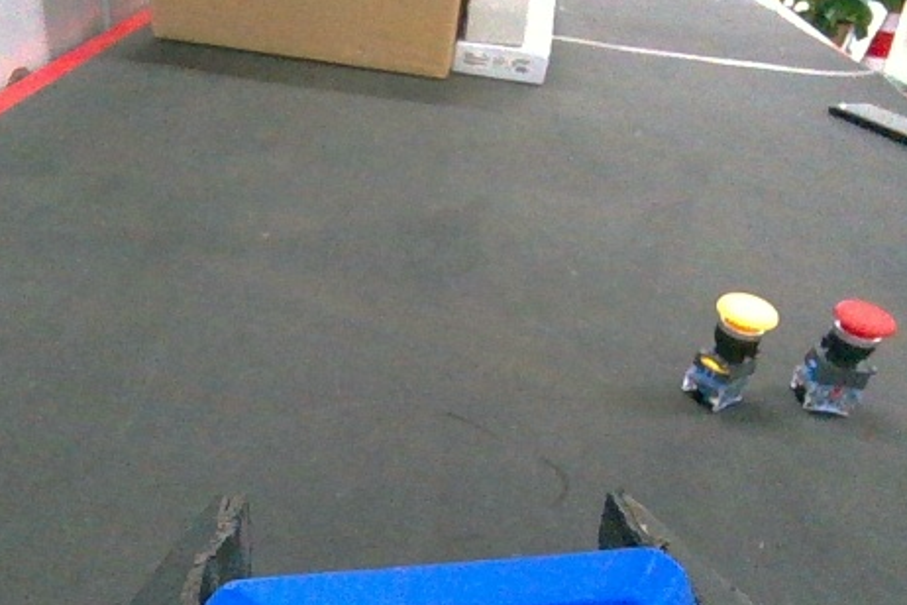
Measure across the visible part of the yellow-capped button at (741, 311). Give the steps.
Physical span ≈ 3.7 cm
Opposite edges: (720, 300), (772, 327)
Apparent span = √((772 - 720)² + (327 - 300)²) = 59 px
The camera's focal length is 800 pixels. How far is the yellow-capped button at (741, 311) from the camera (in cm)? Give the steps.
Distance from the camera = focal length × physical span / apparent span = 800 × 3.7 / 59 = 50.2 cm
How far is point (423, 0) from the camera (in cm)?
111.5
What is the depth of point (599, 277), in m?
0.72
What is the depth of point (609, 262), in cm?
75.0
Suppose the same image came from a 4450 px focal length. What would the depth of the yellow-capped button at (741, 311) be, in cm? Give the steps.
Distance from the camera = focal length × physical span / apparent span = 4450 × 3.7 / 59 = 279.1 cm
